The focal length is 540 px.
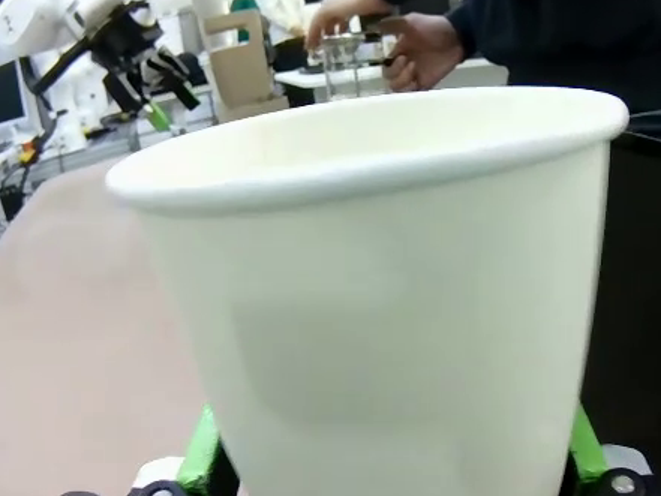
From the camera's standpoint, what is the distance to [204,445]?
110mm

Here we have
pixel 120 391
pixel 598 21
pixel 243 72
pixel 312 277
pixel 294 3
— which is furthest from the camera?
pixel 294 3

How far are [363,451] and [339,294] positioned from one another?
0.086 feet

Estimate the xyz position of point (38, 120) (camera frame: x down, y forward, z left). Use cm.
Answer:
(-73.6, 278.9, 169.2)

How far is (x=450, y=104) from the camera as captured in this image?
0.417 feet

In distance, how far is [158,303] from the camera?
1.390 ft

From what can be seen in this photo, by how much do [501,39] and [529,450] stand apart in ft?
2.106

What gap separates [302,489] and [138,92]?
66.9 centimetres

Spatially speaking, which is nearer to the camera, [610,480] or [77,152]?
[610,480]

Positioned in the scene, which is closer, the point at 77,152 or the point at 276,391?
the point at 276,391

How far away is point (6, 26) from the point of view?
619 millimetres

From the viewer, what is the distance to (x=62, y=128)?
2124 mm

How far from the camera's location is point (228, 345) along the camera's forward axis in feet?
0.237

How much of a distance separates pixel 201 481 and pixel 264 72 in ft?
2.468

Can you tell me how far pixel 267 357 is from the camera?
0.070 m

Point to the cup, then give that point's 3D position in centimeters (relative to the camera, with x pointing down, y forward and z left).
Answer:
(384, 337), at (1.1, 6.5, -0.6)

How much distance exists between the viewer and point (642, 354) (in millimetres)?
170

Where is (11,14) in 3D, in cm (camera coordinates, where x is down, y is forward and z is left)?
(-32.0, 61.3, 44.2)
